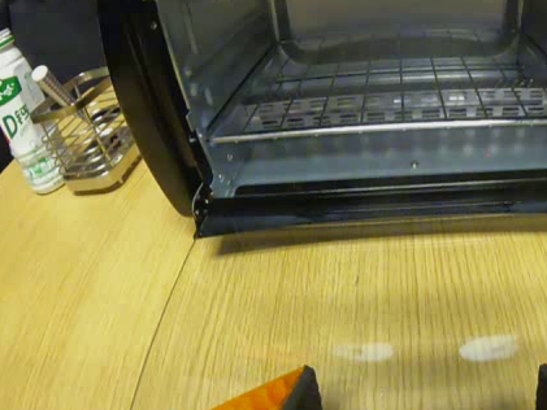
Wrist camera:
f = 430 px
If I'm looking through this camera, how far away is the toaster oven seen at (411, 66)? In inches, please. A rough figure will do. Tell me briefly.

Measured from the camera, the toaster oven seen at (411, 66) is 14 inches away.

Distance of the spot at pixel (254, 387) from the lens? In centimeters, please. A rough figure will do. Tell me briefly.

From where the picture was taken, the spot at pixel (254, 387) is about 19 centimeters away.

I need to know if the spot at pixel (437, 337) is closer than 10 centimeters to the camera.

nope

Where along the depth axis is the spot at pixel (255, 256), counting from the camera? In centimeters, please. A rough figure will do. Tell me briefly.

The spot at pixel (255, 256) has a depth from the camera of 26 centimeters.

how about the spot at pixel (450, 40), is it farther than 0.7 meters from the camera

nope

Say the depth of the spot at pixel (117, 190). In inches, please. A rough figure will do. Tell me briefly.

In this image, the depth of the spot at pixel (117, 190) is roughly 15 inches.

